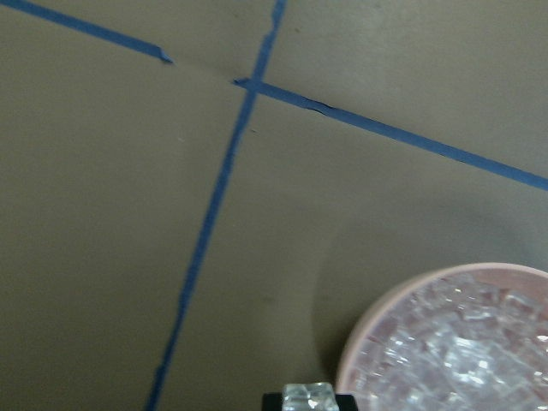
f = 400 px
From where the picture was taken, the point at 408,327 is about 293 mm away.
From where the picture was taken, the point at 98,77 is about 343 mm away.
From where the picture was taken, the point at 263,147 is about 344 mm away.
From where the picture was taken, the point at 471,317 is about 290 mm away.
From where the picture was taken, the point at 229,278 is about 343 mm away.
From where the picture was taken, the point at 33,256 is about 342 mm away.
